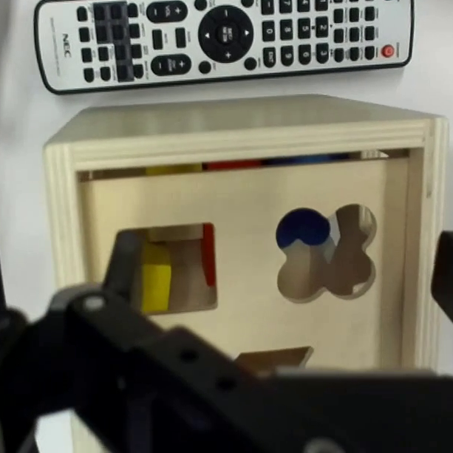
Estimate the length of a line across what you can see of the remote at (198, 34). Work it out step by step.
Real size ≈ 20.2 cm
Endpoints: (36, 47), (412, 19)
Size in the image = √((412 − 36)² + (47 − 19)²) = 377 px
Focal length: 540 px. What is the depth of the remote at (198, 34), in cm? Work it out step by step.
Distance = focal length × real size ÷ size in the image = 540 × 20.2 ÷ 377 = 28.9 cm
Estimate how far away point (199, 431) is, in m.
0.080
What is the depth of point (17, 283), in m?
0.321
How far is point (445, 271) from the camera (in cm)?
15.2
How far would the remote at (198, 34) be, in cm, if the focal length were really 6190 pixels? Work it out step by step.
Distance = focal length × real size ÷ size in the image = 6190 × 20.2 ÷ 377 = 331.7 cm
